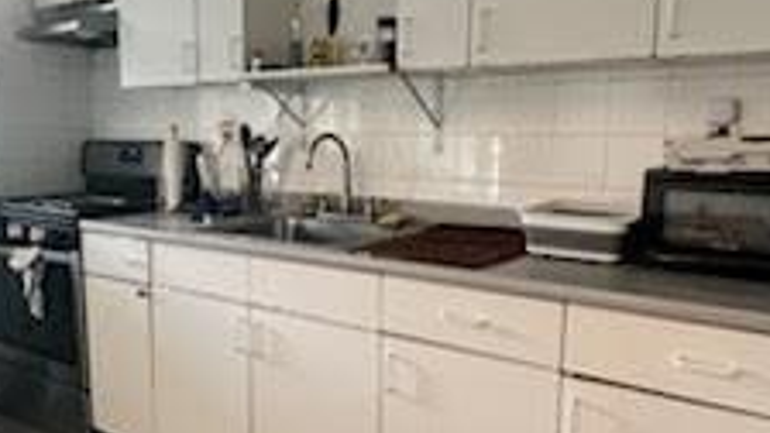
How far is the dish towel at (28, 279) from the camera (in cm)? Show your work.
Endpoints: (34, 246), (35, 320)
Physical size ~ 29.9 cm
Size in pixels = sqrt((35 - 34)**2 + (320 - 246)**2) = 74 px
Focal length ~ 690 px
Distance from the camera = focal length * physical size / size in pixels = 690 * 29.9 / 74 = 278.8 cm
